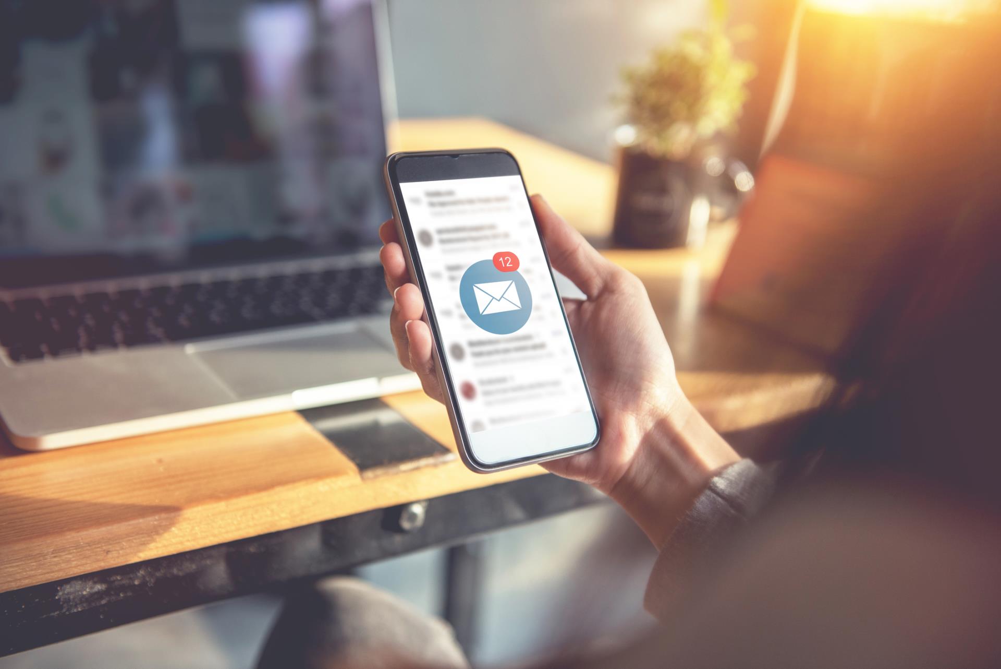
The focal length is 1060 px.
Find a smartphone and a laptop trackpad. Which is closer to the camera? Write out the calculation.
Smartphone: at (489, 308), depth ≈ 48.7 cm
Laptop trackpad: at (297, 360), depth ≈ 55.8 cm
Compare the depths: 48.7 < 55.8
Closer: smartphone
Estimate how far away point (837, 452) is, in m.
0.336
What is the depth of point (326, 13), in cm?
68.7
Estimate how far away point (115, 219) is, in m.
0.660
